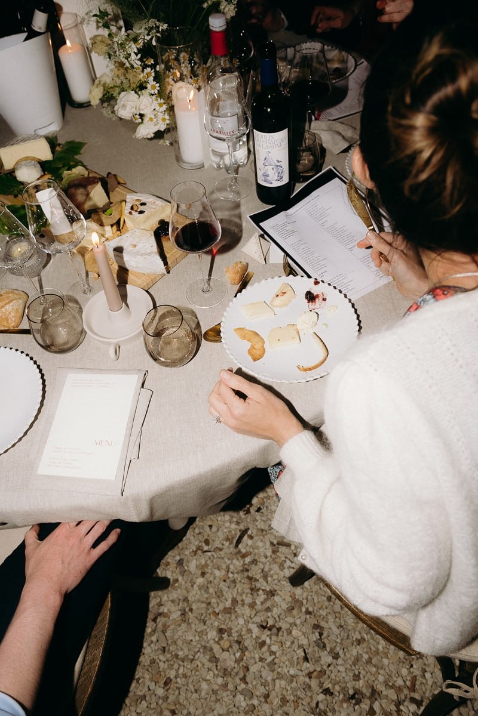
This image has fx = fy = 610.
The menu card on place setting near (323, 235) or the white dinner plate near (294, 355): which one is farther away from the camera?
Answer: menu card on place setting
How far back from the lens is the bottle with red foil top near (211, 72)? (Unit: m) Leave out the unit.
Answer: 1.157
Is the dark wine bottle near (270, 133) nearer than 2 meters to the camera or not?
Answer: yes
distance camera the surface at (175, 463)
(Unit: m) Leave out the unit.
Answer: 0.826
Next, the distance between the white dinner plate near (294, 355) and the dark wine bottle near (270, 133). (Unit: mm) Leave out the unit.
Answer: 364
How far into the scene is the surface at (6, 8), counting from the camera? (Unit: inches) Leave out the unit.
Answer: 52.7
